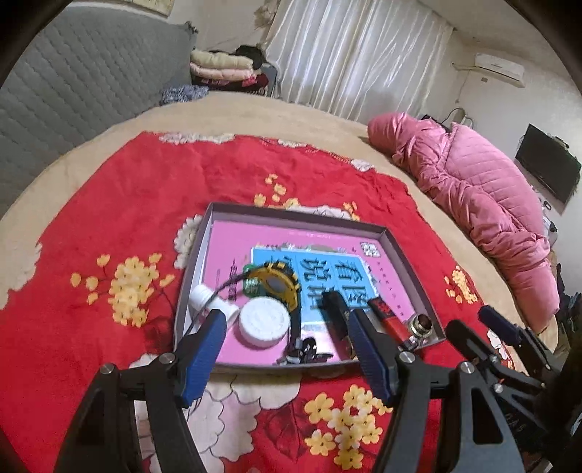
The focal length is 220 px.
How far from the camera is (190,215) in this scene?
0.296 meters

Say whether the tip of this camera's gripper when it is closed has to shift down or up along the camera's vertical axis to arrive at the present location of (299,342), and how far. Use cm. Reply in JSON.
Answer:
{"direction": "down", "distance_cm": 4.7}

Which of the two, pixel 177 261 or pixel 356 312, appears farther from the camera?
pixel 177 261

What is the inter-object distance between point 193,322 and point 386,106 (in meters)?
3.187

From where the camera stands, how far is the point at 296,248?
12.52 inches

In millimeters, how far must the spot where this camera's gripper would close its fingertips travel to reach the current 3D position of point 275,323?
84

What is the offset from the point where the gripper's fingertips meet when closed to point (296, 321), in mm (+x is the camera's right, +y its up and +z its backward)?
(8, -32, -86)

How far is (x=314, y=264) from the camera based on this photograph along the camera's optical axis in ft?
0.992

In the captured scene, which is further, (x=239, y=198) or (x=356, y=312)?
(x=239, y=198)

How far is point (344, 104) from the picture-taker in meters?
2.255

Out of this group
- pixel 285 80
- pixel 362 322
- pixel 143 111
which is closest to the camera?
pixel 362 322

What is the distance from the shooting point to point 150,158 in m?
0.394

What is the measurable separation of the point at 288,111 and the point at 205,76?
836 millimetres

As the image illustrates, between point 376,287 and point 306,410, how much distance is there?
195 millimetres

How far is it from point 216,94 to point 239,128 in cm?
83.2

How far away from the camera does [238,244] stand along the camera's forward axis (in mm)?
295

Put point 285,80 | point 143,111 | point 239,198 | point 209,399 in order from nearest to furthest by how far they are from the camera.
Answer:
point 209,399 < point 239,198 < point 143,111 < point 285,80

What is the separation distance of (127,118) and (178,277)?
906 millimetres

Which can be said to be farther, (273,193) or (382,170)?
(382,170)

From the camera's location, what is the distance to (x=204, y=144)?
19.03 inches

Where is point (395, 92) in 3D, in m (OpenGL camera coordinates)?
(1.394, 2.104, -2.083)

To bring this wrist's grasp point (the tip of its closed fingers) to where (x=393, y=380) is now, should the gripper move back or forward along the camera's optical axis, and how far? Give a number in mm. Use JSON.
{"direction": "back", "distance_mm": 66}

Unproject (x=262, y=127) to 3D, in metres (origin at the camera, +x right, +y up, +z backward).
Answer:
(-0.098, 0.472, -0.728)

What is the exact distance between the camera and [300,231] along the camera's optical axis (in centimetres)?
34.6

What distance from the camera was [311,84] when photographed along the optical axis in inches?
81.22

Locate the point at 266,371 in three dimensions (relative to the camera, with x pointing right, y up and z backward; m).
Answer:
(-0.019, -0.101, -0.174)

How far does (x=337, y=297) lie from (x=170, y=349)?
18.3cm
